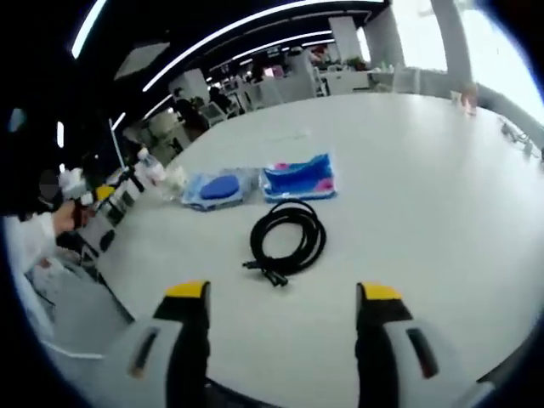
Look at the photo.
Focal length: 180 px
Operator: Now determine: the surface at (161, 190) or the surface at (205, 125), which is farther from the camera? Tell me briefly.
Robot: The surface at (205, 125) is the more distant one.
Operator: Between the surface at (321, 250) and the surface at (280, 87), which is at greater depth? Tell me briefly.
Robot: the surface at (280, 87)
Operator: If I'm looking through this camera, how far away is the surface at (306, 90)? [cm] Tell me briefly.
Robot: The depth is 111.3 centimetres.
